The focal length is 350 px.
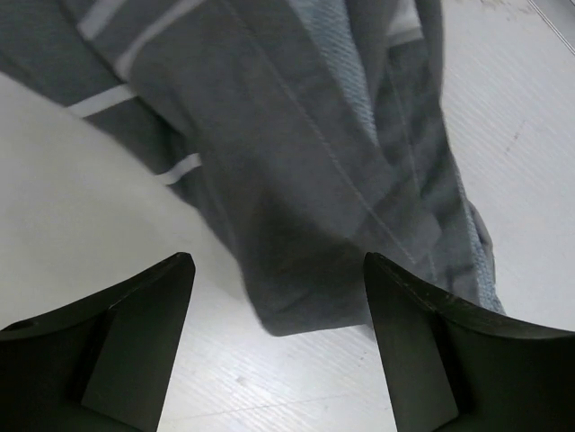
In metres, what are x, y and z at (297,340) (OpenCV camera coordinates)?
(0.005, 0.076, 0.224)

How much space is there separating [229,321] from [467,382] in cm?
17.0

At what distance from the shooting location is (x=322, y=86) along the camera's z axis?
0.140m

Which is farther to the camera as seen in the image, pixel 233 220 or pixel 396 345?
pixel 233 220

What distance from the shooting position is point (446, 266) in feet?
0.590

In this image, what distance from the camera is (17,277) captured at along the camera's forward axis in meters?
0.192

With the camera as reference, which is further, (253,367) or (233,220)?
(253,367)

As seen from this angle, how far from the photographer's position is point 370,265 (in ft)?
0.460

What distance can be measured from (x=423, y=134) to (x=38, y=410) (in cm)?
17.8

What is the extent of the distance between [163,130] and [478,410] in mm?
153

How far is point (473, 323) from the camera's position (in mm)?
72

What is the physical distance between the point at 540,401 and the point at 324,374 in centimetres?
19.5

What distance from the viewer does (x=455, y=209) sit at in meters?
0.177

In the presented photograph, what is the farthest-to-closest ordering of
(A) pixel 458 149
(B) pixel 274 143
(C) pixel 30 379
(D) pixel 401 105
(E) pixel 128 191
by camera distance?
(A) pixel 458 149
(E) pixel 128 191
(D) pixel 401 105
(B) pixel 274 143
(C) pixel 30 379

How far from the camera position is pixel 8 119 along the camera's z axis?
179 mm

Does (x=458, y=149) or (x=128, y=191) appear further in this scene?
(x=458, y=149)

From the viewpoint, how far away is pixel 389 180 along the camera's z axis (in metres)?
0.156

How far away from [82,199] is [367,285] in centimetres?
15.7

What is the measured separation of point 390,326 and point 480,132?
166mm

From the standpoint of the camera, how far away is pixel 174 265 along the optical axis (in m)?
0.126

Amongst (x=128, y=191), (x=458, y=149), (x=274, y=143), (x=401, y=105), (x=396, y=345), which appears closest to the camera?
(x=396, y=345)

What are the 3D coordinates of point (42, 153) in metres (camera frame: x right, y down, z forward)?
(-0.131, -0.036, 0.184)

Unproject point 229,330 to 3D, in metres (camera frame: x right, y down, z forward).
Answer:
(-0.037, 0.067, 0.216)
